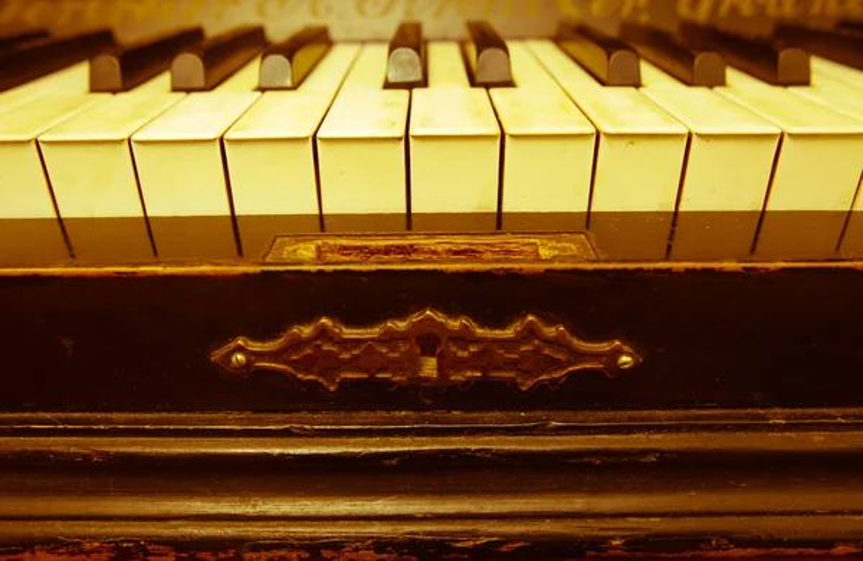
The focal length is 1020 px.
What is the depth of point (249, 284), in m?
0.273
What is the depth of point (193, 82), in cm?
30.9
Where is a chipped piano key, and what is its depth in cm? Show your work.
Location: (714, 173)
Opposite edges: (714, 92), (722, 259)
Apparent size = sqrt((722 - 714)^2 + (259 - 92)^2) = 167 px
Actual size: about 4.4 cm
Depth = focal length * actual size / apparent size = 1020 * 4.4 / 167 = 26.9 cm
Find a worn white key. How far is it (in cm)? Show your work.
Location: (626, 161)
Opposite edges: (551, 43), (660, 256)
Apparent size = sqrt((660 - 551)^2 + (256 - 43)^2) = 239 px
Actual size: about 6.3 cm
Depth = focal length * actual size / apparent size = 1020 * 6.3 / 239 = 26.9 cm
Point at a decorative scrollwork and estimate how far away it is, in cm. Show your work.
Location: (426, 353)
Opposite edges: (210, 357), (633, 353)
Apparent size = sqrt((633 - 210)^2 + (357 - 353)^2) = 423 px
Actual size: about 12.0 cm
Depth = focal length * actual size / apparent size = 1020 * 12.0 / 423 = 28.9 cm
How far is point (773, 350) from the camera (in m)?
0.290
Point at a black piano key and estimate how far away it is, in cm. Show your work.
Location: (752, 55)
Opposite edges: (679, 29), (809, 74)
Apparent size = sqrt((809 - 679)^2 + (74 - 29)^2) = 138 px
Actual size: about 4.3 cm
Depth = focal length * actual size / apparent size = 1020 * 4.3 / 138 = 31.8 cm
